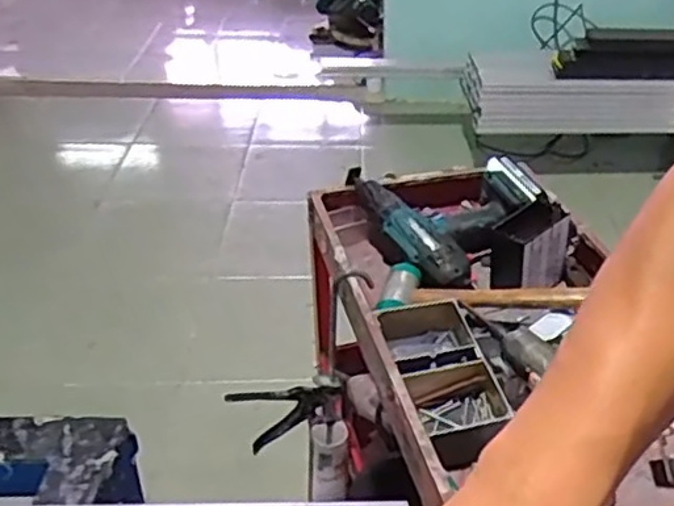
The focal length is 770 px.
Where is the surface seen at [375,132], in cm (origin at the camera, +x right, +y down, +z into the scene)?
(14.1, -44.3, 281.5)

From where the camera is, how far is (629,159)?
2571 millimetres

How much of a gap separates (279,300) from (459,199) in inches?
35.88

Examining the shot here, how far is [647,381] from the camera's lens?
0.314 m

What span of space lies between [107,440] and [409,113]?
2450 mm

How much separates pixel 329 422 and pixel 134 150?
184.6 centimetres

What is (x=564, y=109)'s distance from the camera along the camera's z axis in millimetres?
2299

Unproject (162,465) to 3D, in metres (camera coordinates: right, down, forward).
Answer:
(-0.330, 0.408, 1.575)

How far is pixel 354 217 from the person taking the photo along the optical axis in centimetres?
111.7

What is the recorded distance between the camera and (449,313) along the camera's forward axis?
923mm

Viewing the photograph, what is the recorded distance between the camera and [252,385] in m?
1.801

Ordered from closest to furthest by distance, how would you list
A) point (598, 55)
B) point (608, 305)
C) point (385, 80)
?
point (608, 305) → point (598, 55) → point (385, 80)

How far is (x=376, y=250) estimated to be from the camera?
1.099 meters

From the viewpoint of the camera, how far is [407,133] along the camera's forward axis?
2797mm

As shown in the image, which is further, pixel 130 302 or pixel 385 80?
pixel 385 80

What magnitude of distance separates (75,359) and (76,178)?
97.0 centimetres

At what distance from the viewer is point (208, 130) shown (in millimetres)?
2766

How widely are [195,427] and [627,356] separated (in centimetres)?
140.3

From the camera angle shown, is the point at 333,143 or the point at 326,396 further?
the point at 333,143

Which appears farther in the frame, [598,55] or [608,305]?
[598,55]

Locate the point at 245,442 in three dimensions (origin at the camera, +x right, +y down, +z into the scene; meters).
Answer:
(-0.184, 0.389, 1.658)

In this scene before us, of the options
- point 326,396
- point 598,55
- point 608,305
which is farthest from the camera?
point 598,55

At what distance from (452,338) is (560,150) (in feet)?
6.043
